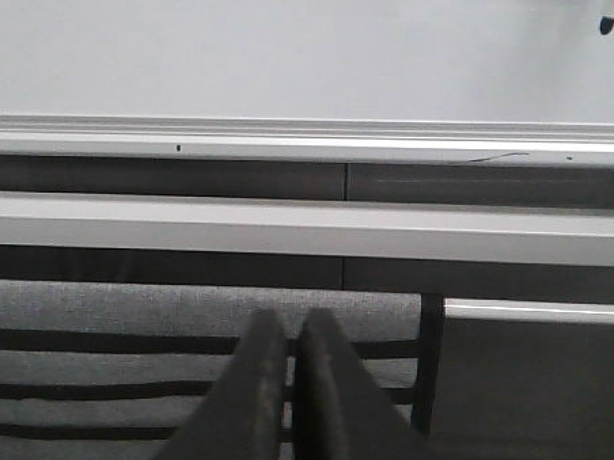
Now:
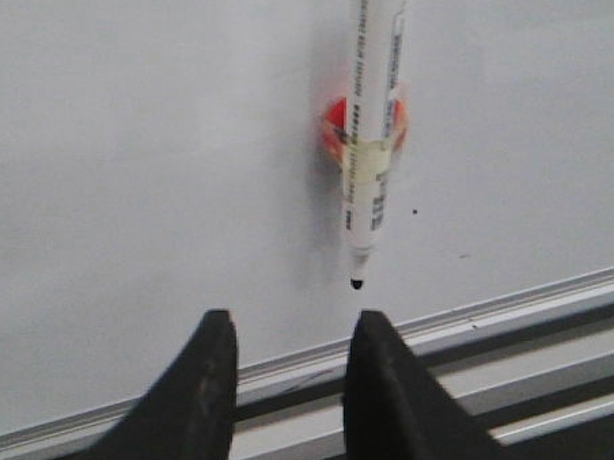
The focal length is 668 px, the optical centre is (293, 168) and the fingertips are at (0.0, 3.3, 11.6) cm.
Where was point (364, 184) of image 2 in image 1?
out of view
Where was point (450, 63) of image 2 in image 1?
out of view
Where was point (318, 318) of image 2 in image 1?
[537, 86]
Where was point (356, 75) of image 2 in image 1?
out of view
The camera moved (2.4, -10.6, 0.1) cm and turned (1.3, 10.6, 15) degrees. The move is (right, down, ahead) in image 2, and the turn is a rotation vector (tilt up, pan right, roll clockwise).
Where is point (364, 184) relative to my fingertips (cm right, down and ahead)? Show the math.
Same point in image 1: out of view, so can't triangulate
Estimated depth ~ 21.4 cm
Right of the camera = (x - centre x) * depth / focal length = (364 - 293) * 21.4 / 668 = 2.3 cm
Down from the camera = (y - centre y) * depth / focal length = (184 - 168) * 21.4 / 668 = 0.5 cm
From the fingertips = (right, down, depth) - fingertips = (2.3, 0.5, 21.4) - (0.0, 3.3, 11.6) = (2.3, -2.8, 9.8) cm
Between the fingers? no
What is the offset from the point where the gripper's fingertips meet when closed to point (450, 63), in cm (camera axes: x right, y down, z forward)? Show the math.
Same point in image 1: out of view, so can't triangulate
Estimated depth ~ 22.7 cm
Right of the camera = (x - centre x) * depth / focal length = (450 - 293) * 22.7 / 668 = 5.3 cm
Down from the camera = (y - centre y) * depth / focal length = (63 - 168) * 22.7 / 668 = -3.6 cm
From the fingertips = (right, down, depth) - fingertips = (5.3, -3.6, 22.7) - (0.0, 3.3, 11.6) = (5.3, -6.9, 11.1) cm
Between the fingers? no
